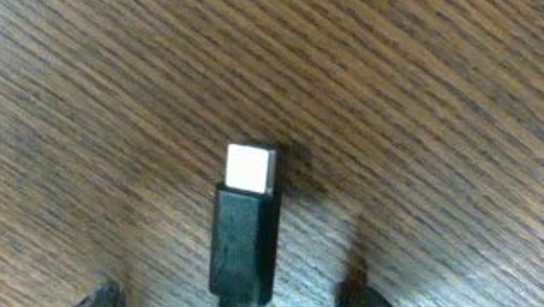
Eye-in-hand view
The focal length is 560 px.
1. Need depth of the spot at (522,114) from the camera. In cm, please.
8.8
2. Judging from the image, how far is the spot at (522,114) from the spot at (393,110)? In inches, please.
0.8
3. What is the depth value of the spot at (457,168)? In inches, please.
3.6
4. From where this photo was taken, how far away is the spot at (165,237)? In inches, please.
3.8
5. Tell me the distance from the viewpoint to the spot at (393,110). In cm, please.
8.8
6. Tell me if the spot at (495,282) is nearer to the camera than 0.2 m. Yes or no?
yes
